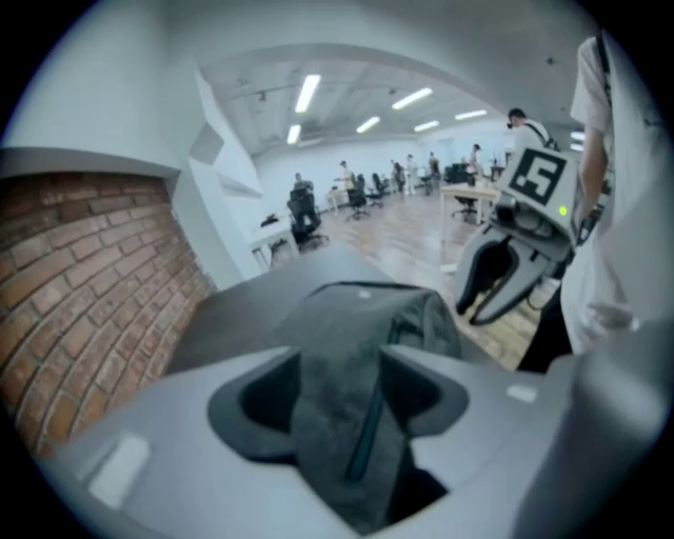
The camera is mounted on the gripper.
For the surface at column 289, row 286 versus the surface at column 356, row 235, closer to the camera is the surface at column 289, row 286.
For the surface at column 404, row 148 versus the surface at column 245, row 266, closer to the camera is the surface at column 245, row 266.
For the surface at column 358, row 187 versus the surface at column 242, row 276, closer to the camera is the surface at column 242, row 276.
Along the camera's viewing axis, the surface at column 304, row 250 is 3.09 m out.
